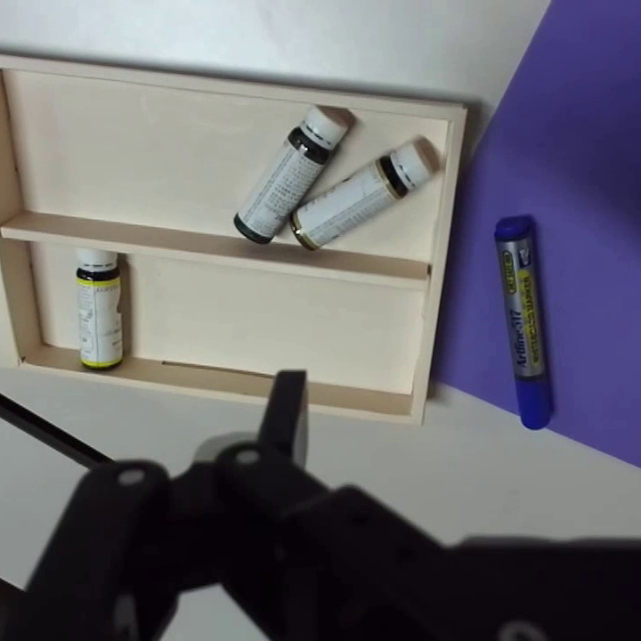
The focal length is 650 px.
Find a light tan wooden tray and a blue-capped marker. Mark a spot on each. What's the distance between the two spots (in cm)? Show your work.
Light tan wooden tray: at (89, 157), depth ≈ 36.5 cm
Blue-capped marker: at (516, 228), depth ≈ 33.8 cm
Offset in the image plane ≈ 23.7 cm
Depth offset = 36.5 − 33.8 = 2.7 cm
Straight-line distance = √(offset in the image plane² + depth offset²) = √(23.7² + 2.7²) = 23.9 cm
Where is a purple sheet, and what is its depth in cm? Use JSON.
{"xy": [563, 167], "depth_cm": 33.7}
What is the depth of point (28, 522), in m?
0.498
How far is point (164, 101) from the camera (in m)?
0.346
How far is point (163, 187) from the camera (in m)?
0.368
